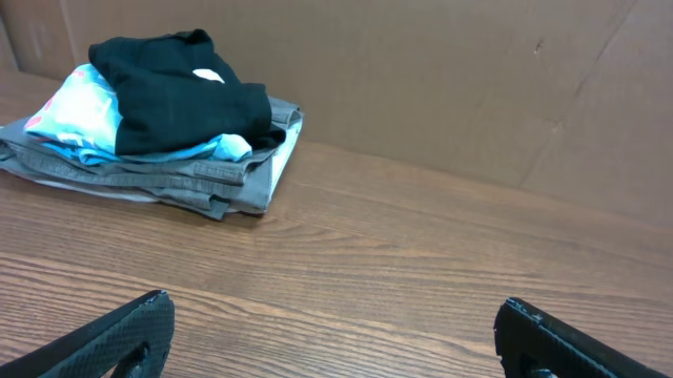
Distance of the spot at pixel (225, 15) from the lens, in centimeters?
About 50.3 centimeters from the camera.
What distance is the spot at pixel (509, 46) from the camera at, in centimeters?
It's about 51.1 centimeters away.
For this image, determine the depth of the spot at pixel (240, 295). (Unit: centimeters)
It's about 29.2 centimeters away.
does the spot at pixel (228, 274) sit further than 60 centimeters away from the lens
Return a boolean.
false
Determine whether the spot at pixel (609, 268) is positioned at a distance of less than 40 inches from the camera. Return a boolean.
true
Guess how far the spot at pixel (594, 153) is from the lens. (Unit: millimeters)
Close to 603 millimeters.
